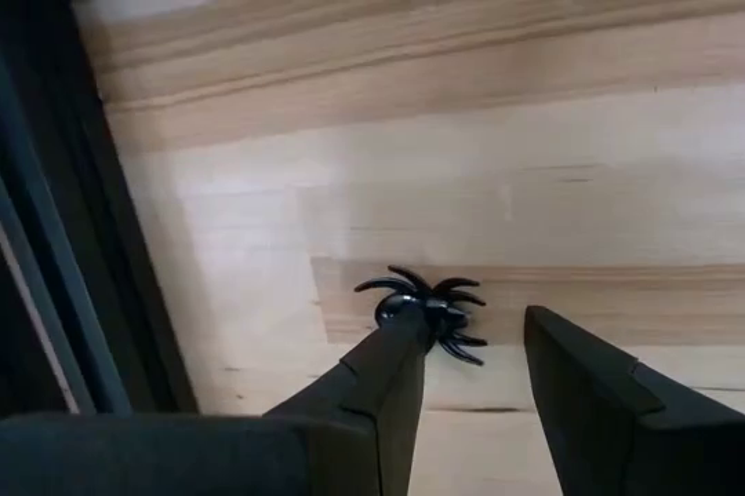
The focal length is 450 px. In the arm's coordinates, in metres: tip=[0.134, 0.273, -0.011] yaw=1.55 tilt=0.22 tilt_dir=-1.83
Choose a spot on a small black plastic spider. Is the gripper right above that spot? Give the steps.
Small black plastic spider: at (436, 298)
Spot straight below the gripper: (482, 329)
Gap right in the picture ≈ -0.010 m
Gap up in the picture ≈ 0.009 m
Picture right, in the arm's axes = (cos(yaw), sin(yaw)) = (cos(1.55), sin(1.55)) = (0.021, 1.000)
Picture up, in the arm's axes = (-sin(yaw), cos(yaw)) = (-1.000, 0.021)
Move = gap right * picture right + gap up * picture up = -0.010 * (0.021, 1.000) + 0.009 * (-1.000, 0.021) = (-0.009, -0.010) m
Goal = tip + move = (0.134, 0.273) + (-0.009, -0.010) = (0.125, 0.263) m
Length of the move = sqrt((-0.009)^2 + (-0.010)^2) = 0.013 m
Lined up (within 0.02 m)? 0.013 < 0.02, so yes
